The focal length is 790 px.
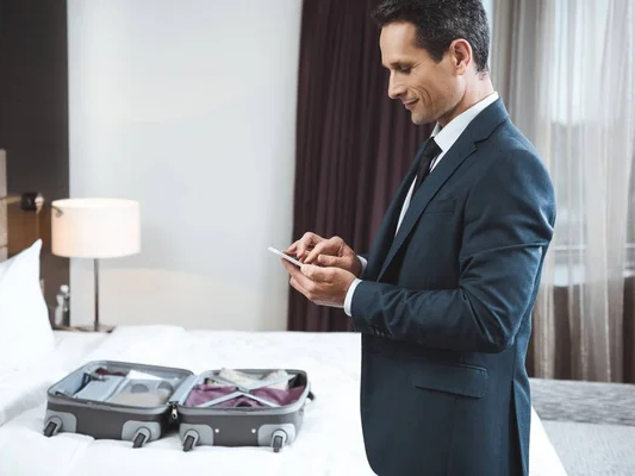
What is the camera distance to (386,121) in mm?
4057

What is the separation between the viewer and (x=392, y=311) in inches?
51.5

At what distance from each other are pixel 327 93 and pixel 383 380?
2940mm

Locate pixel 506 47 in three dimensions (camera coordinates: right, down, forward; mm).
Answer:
(940, -949, 3921)

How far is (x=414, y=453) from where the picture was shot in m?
1.37

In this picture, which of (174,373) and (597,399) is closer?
(174,373)

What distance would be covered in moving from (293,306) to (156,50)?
1.58 meters

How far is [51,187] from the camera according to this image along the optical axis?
13.1 ft

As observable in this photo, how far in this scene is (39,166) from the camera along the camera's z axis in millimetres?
3794

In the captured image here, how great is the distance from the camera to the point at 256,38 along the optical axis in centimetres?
426

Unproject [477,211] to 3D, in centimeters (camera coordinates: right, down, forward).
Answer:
(25, -4, 126)

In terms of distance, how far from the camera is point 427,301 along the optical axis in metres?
1.28

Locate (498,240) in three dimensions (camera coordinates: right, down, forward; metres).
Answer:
(0.28, 0.00, 1.23)

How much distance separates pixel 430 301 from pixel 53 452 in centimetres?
125

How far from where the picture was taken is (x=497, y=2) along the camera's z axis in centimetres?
393

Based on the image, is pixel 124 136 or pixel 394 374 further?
pixel 124 136

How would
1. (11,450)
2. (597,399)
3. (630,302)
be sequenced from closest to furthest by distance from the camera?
(11,450)
(597,399)
(630,302)

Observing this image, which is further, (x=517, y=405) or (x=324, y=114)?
(x=324, y=114)

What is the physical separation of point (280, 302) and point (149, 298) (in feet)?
2.43

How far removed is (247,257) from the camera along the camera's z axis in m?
4.39

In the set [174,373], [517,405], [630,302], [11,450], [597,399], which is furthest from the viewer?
[630,302]

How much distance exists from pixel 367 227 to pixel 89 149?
5.18 ft

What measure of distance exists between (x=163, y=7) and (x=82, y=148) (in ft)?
2.89
